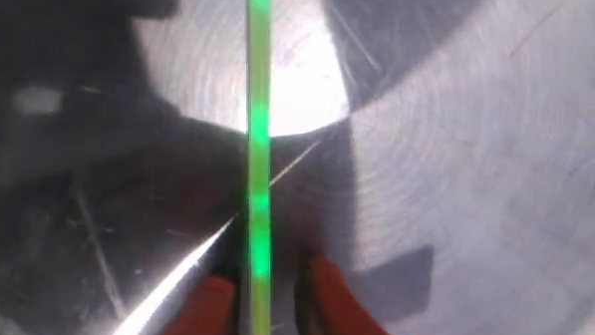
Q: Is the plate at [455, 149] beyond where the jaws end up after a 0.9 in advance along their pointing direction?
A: No.
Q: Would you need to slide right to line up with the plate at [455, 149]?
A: Yes.
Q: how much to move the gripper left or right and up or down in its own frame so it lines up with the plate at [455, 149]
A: Right 1.8 in; up 1.4 in.
